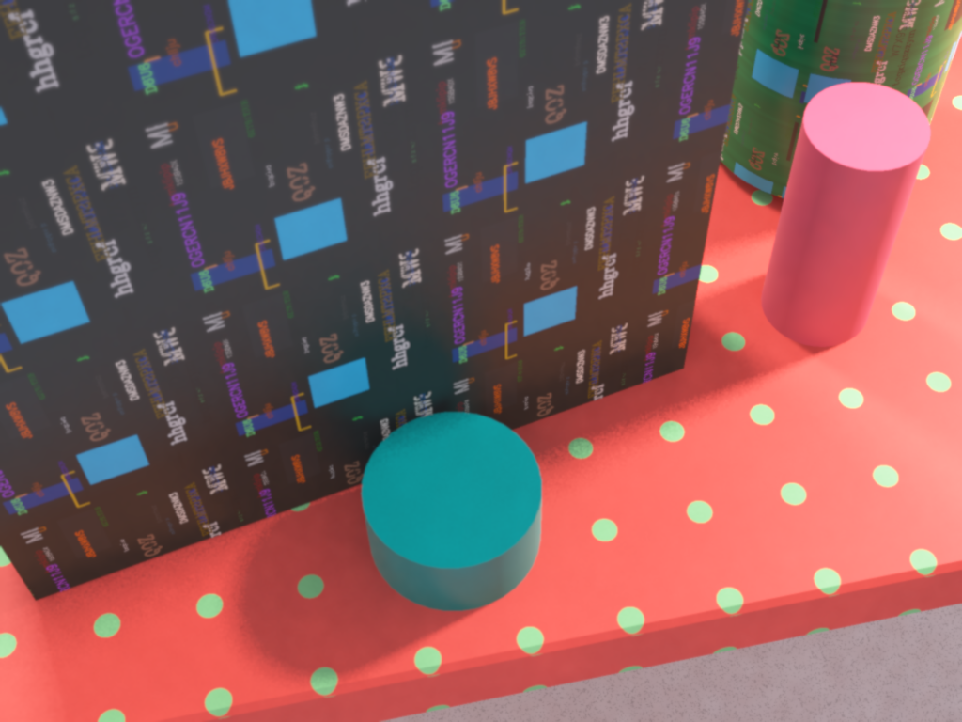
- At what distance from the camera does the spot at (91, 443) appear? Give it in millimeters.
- 352 millimetres
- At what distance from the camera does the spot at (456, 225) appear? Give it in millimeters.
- 342 millimetres
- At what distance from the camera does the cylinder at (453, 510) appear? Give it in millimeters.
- 383 millimetres
